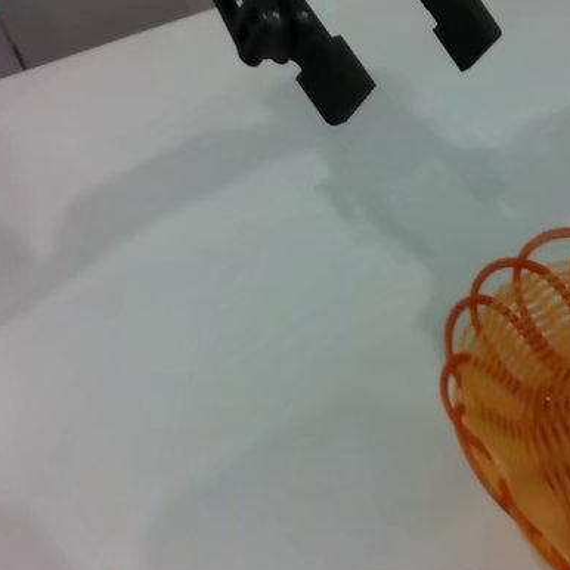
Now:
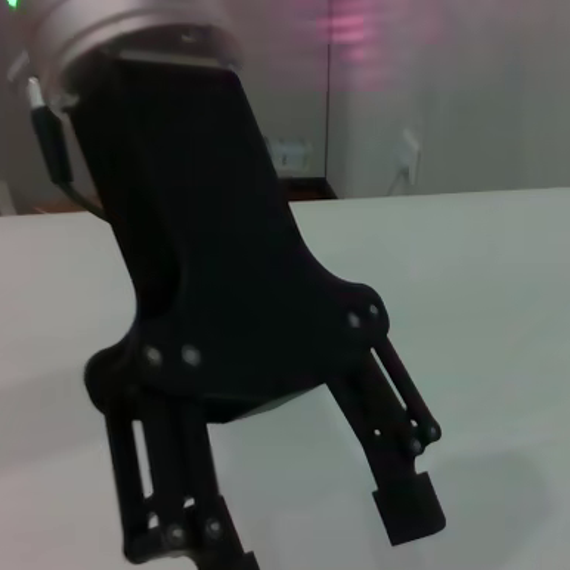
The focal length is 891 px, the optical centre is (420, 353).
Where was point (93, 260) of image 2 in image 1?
[150, 64]
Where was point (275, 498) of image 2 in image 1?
[354, 196]
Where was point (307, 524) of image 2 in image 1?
[386, 207]
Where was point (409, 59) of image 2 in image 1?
out of view
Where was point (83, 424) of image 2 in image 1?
[179, 181]
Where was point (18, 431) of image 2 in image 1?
[128, 198]
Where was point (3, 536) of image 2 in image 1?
[140, 267]
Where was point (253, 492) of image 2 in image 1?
[334, 196]
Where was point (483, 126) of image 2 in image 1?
out of view
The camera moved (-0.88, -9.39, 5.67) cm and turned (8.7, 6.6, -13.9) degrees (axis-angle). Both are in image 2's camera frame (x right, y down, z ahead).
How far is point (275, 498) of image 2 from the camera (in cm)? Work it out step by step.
Match in image 1: (354, 196)
Lens distortion: small
With the camera's turn undone = (354, 196) rotated by (-8.7, -6.6, 13.9) degrees = (276, 307)
Disparity in y = 307 - 498 = -191 px
Pixels from centre = 307 - 353 = -46 px
Depth = (focal length * move down - pixels from centre * move ahead) / disparity = (891 * (-9.39) - (-46) * 5.67) / (-191) = (-8366.49 - (-260.82)) / (-191) = -8105.67 / (-191) = 42.4 cm
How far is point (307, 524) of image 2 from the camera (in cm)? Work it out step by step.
Match in image 1: (386, 207)
Lens distortion: small
With the camera's turn undone = (386, 207) rotated by (-8.7, -6.6, 13.9) degrees = (304, 325)
Disparity in y = 325 - 524 = -199 px
Pixels from centre = 325 - 353 = -28 px
Depth = (focal length * move down - pixels from centre * move ahead) / disparity = (891 * (-9.39) - (-28) * 5.67) / (-199) = (-8366.49 - (-158.76)) / (-199) = -8207.73 / (-199) = 41.2 cm
